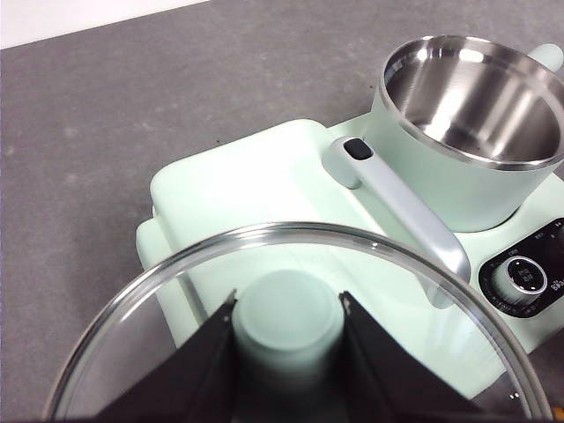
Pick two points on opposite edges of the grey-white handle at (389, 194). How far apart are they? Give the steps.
Actual size ≈ 13.1 cm
Edge pixels: (330, 144), (470, 264)
Size in pixels = √((470 - 330)² + (264 - 144)²) = 184 px
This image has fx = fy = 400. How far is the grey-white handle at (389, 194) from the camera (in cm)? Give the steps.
Distance = focal length · actual size / size in pixels = 400 · 13.1 / 184 = 28.5 cm
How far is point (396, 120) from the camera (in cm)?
30.3
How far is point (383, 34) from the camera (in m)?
0.610
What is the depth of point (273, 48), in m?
0.574
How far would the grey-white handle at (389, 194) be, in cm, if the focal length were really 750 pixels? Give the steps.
Distance = focal length · actual size / size in pixels = 750 · 13.1 / 184 = 53.4 cm
